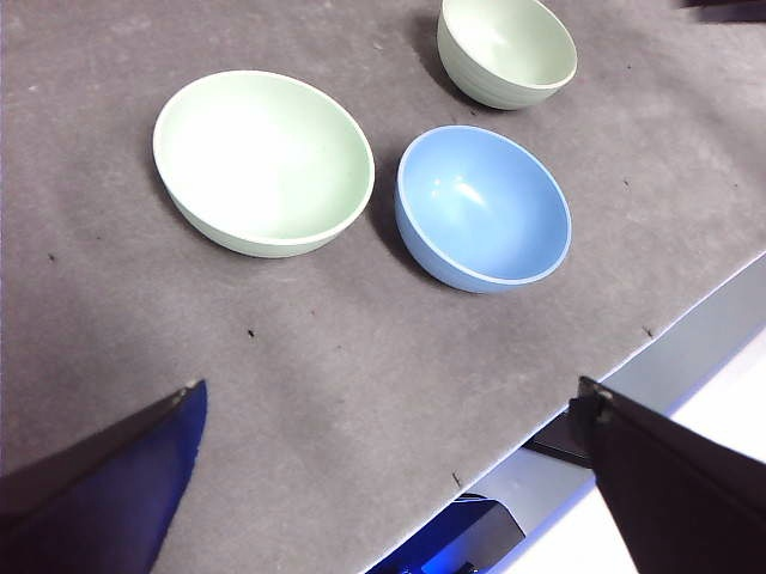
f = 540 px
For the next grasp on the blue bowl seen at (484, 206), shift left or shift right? Right.
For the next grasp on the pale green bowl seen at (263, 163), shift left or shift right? Left.
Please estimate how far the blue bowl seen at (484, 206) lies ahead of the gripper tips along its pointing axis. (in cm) About 33.4 centimetres.
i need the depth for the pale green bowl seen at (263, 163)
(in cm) About 40.1 centimetres.
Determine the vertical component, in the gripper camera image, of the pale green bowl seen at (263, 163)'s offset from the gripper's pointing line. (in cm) 1.7 centimetres up.
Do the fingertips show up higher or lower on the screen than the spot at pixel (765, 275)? Lower.
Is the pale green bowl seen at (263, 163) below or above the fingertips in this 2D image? Above.
